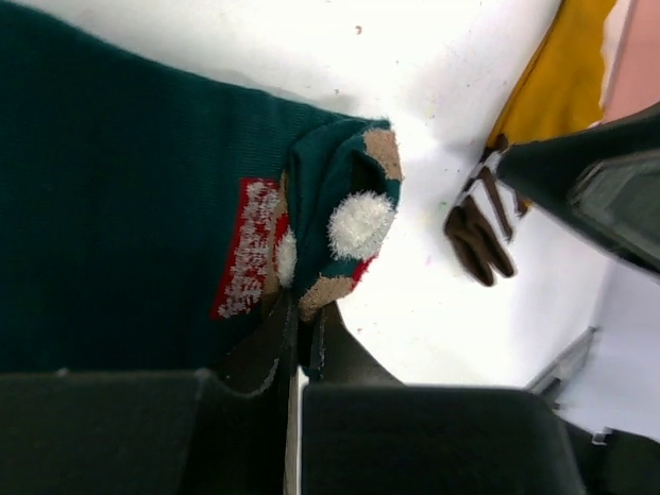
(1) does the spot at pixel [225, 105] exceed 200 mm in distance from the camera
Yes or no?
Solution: no
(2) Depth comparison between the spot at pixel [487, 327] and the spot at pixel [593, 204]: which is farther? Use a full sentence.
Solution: Comparing how far the spot at pixel [487, 327] and the spot at pixel [593, 204] are from the camera, the farther is the spot at pixel [487, 327].
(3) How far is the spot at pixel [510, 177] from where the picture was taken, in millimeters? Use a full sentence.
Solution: Measured from the camera, the spot at pixel [510, 177] is 162 mm away.
